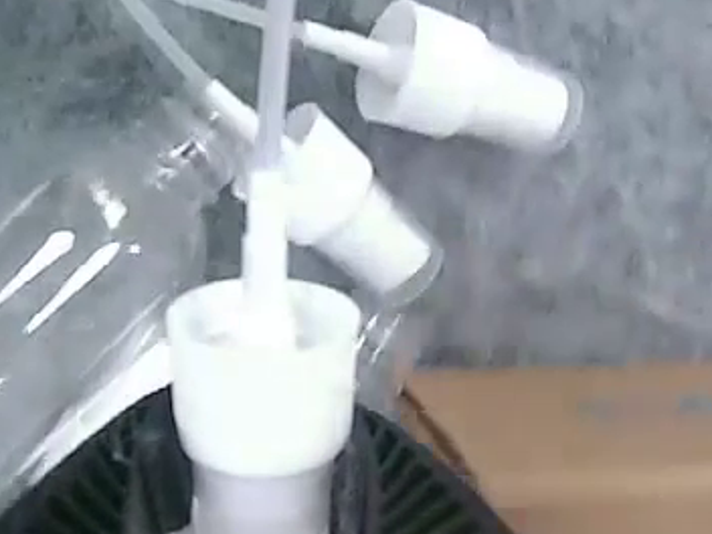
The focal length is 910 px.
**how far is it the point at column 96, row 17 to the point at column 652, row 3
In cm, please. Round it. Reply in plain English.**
The estimated distance from the point at column 652, row 3 to the point at column 96, row 17 is 12 cm.

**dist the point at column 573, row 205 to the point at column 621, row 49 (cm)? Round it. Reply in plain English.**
The estimated distance from the point at column 621, row 49 to the point at column 573, row 205 is 4 cm.

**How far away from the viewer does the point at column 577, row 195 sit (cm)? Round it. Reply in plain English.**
From the lens, the point at column 577, row 195 is about 22 cm away.

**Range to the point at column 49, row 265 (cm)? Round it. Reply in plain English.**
The picture puts the point at column 49, row 265 at a depth of 19 cm.

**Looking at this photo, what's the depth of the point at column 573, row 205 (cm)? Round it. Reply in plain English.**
The point at column 573, row 205 is at a depth of 22 cm.

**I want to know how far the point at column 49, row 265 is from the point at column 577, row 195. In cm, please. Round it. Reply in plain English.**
The vector from the point at column 49, row 265 to the point at column 577, row 195 has a length of 12 cm.

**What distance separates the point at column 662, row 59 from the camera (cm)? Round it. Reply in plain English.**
The point at column 662, row 59 appears at a camera distance of 21 cm.

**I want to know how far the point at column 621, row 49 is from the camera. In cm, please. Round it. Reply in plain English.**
In camera coordinates, the point at column 621, row 49 has a depth of 21 cm.

